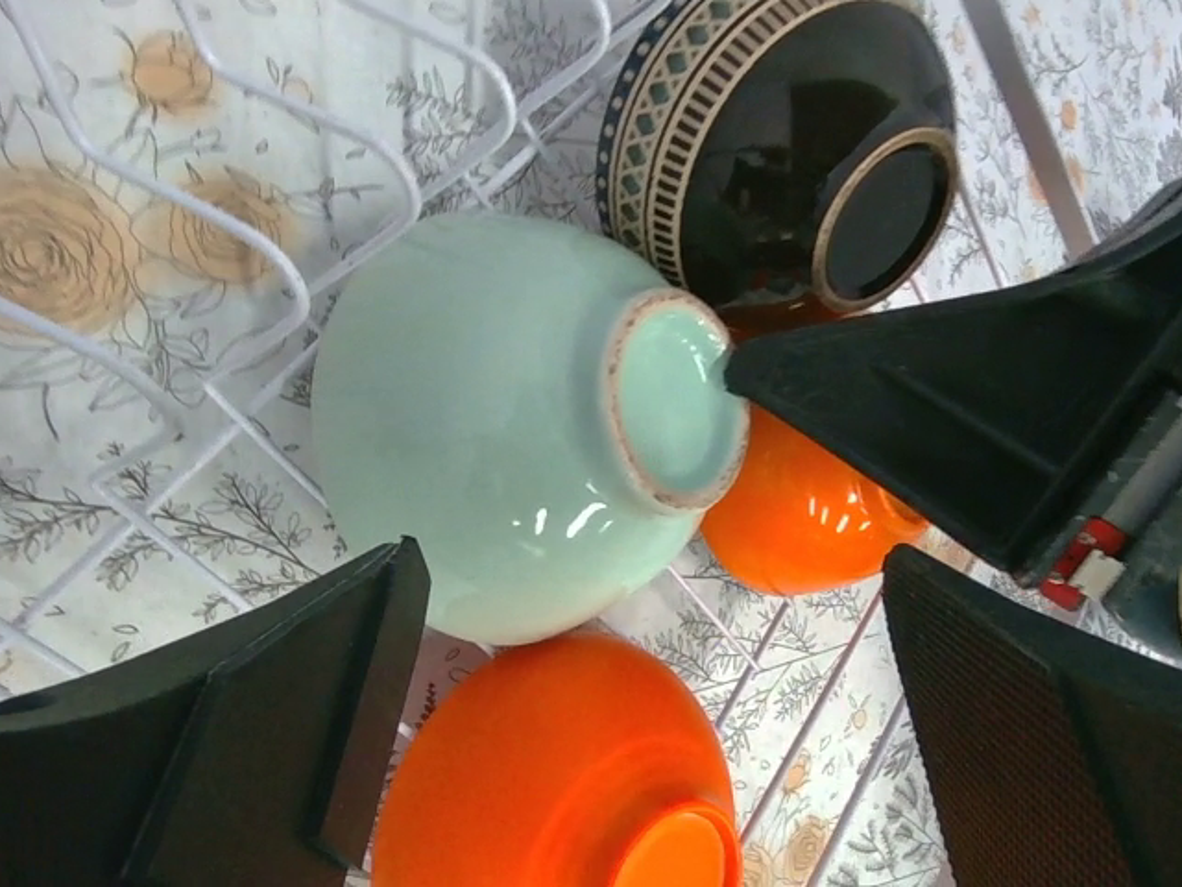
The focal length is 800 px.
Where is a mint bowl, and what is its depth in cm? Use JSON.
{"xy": [499, 416], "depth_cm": 16.9}
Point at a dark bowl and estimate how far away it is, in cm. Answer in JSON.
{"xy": [758, 130], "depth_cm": 19.1}
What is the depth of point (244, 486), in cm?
21.0
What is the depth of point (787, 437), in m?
0.252
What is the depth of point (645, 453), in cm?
18.1
